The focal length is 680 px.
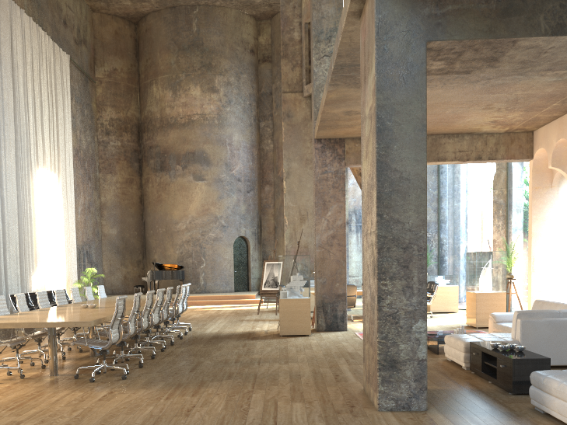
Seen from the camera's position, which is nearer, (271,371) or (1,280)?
(271,371)

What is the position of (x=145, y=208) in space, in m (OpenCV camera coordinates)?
(-5.77, -0.16, 28.77)

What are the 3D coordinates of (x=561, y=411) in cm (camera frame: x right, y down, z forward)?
(223, 159, 542)

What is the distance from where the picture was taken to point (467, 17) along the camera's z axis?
250 inches

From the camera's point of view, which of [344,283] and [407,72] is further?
[344,283]

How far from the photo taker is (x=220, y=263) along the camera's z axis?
27386 millimetres

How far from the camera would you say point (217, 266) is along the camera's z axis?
89.7 ft

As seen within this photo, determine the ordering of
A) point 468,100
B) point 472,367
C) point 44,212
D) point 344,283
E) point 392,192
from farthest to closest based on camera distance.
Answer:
point 44,212
point 344,283
point 468,100
point 472,367
point 392,192

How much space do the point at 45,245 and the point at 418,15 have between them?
1651cm

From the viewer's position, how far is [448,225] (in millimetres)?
45473

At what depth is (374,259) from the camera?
6.33 m

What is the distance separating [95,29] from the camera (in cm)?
2823

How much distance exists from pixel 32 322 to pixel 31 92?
14.0m

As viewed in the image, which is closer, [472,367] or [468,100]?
[472,367]

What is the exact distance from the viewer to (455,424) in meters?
5.53

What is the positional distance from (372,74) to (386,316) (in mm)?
2174

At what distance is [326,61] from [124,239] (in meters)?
16.3

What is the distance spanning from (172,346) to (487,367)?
562 cm

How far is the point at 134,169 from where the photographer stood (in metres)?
28.9

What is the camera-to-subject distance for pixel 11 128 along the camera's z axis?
18.4 meters

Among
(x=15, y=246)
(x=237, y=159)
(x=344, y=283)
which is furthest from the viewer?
(x=237, y=159)

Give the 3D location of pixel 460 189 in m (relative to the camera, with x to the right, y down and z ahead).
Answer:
(7.26, -0.86, 29.16)

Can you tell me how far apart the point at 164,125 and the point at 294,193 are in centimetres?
913
